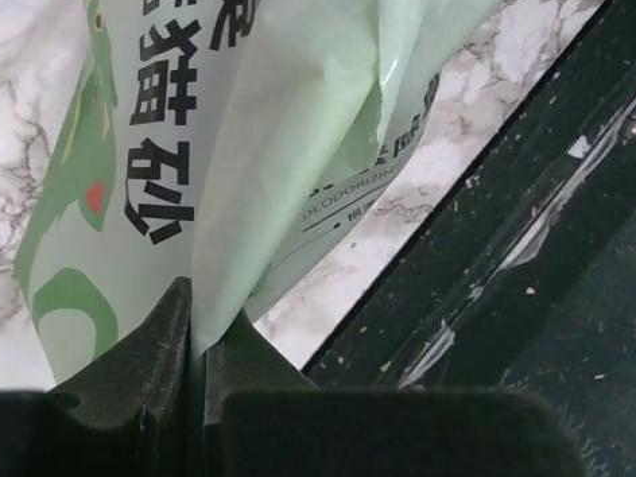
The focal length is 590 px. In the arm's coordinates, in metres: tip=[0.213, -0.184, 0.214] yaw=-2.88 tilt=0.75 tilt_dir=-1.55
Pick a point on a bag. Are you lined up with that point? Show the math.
Bag: pixel (287, 4)
Where the gripper would land if lowered vertically: (142, 201)
Gap right in the image ≈ 0.007 m
Gap up in the image ≈ 0.061 m
Image right, in the arm's axes = (cos(yaw), sin(yaw)) = (cos(-2.88), sin(-2.88)) = (-0.966, -0.259)
Image up, in the arm's axes = (-sin(yaw), cos(yaw)) = (0.259, -0.966)
Move = gap right · image right + gap up · image up = 0.007 · (-0.966, -0.259) + 0.061 · (0.259, -0.966) = (0.009, -0.061) m
Target = tip + move = (0.213, -0.184) + (0.009, -0.061) = (0.222, -0.245) m
Length of the move = √(0.009² + (-0.061)²) = 0.062 m
Lined up (within 0.02 m)? 0.062 ≥ 0.02, so no
